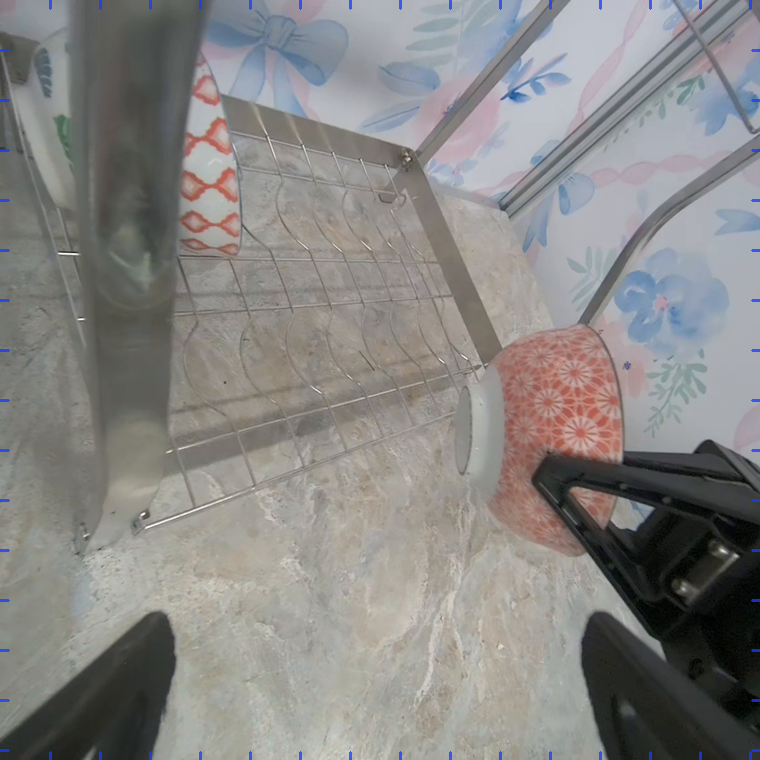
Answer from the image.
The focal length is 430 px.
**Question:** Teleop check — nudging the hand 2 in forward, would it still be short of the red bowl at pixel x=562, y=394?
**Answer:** yep

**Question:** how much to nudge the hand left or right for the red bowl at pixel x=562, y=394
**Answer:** right 3.3 in

